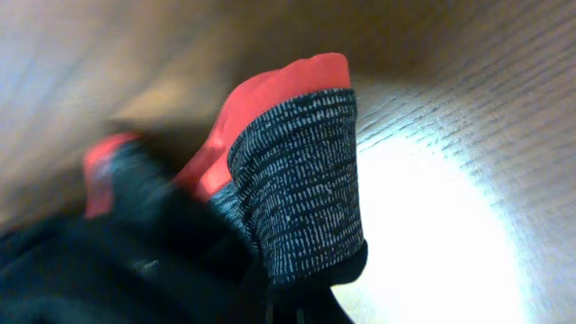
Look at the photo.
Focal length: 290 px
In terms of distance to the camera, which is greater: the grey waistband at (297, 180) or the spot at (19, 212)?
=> spot at (19, 212)
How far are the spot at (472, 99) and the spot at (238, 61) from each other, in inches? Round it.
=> 3
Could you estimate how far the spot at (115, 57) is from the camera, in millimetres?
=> 130
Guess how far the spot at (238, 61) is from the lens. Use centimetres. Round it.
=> 12
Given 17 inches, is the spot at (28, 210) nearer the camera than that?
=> Yep
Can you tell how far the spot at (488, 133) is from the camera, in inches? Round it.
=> 4
